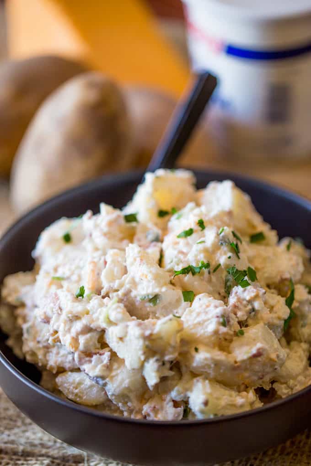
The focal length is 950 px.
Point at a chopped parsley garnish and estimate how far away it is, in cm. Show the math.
Pixel: (290, 304)
Endpoints: (286, 329), (291, 278)
Size in pixels = sqrt((291 - 286)**2 + (329 - 278)**2) = 51 px
Physical size ~ 2.2 cm
Depth = focal length * physical size / size in pixels = 950 * 2.2 / 51 = 41.0 cm
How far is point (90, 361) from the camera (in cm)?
38.4
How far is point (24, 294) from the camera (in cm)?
43.4
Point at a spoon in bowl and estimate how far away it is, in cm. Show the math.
Pixel: (181, 125)
Endpoints: (124, 204), (211, 74)
Size in pixels = sqrt((211 - 124)**2 + (204 - 74)**2) = 156 px
Physical size ~ 8.2 cm
Depth = focal length * physical size / size in pixels = 950 * 8.2 / 156 = 49.9 cm
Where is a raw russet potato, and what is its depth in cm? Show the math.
Pixel: (72, 140)
Endpoints: (13, 206), (118, 88)
Size in pixels = sqrt((118 - 13)**2 + (206 - 88)**2) = 158 px
Physical size ~ 9.6 cm
Depth = focal length * physical size / size in pixels = 950 * 9.6 / 158 = 57.7 cm
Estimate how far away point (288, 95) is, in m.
0.590
